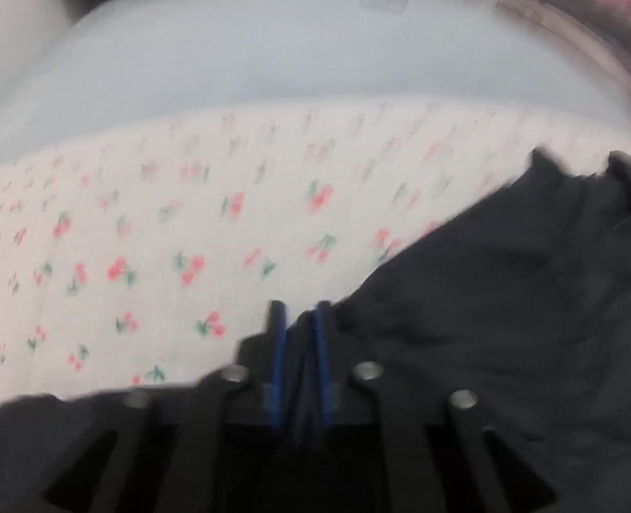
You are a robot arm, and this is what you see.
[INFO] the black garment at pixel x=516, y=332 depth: 11.4 cm
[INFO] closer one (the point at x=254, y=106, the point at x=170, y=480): the point at x=170, y=480
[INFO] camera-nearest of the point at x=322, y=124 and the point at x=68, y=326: the point at x=68, y=326
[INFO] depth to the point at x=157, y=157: 17.8 cm
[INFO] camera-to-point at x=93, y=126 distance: 20.8 cm
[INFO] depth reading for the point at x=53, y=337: 10.9 cm
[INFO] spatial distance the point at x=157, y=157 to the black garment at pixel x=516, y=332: 22.2 cm
